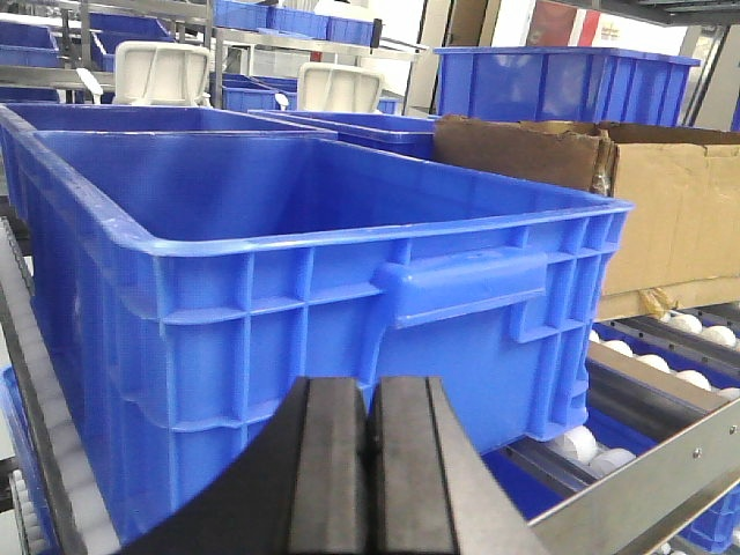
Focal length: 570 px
the spot at pixel x=232, y=214 distance from lens = 63.7 centimeters
can see the large blue bin = Yes
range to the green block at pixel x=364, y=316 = Not visible
